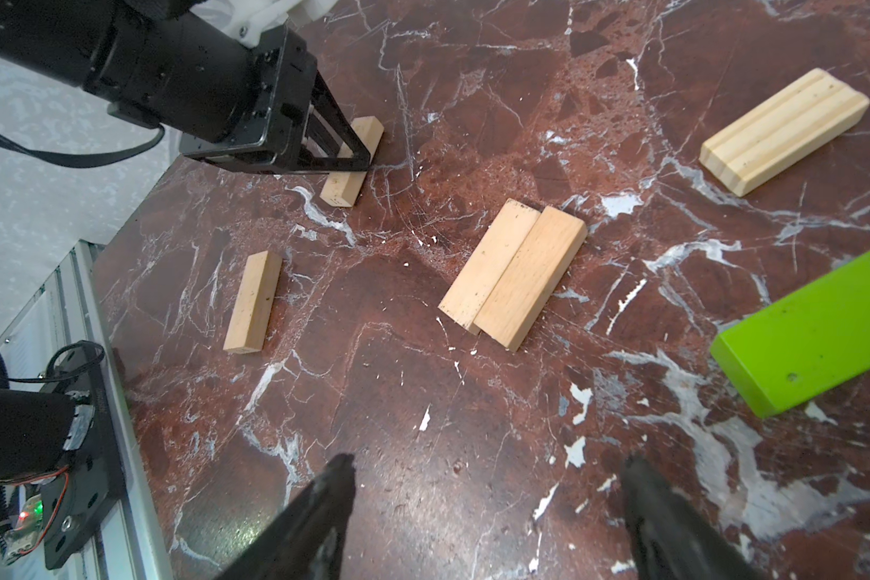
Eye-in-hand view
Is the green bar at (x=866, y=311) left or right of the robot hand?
right
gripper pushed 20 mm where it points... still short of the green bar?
yes
